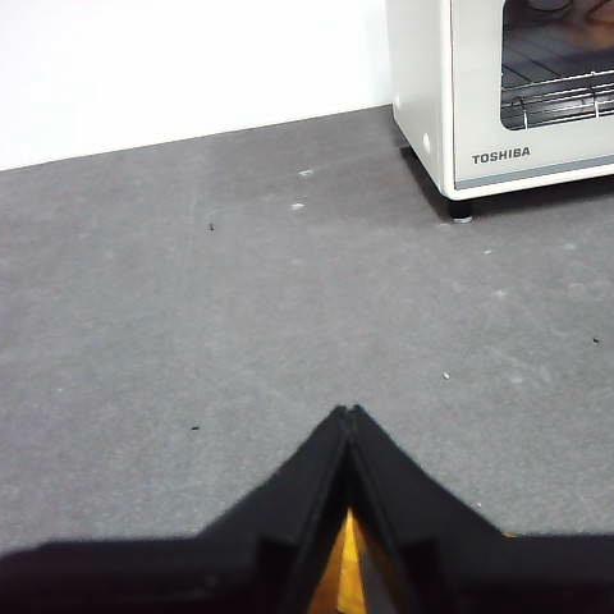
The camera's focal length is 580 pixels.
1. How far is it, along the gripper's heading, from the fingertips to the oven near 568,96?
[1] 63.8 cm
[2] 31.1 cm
[2]
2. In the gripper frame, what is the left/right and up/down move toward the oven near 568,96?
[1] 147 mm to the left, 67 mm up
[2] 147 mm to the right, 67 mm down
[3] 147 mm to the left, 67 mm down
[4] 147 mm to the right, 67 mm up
[4]
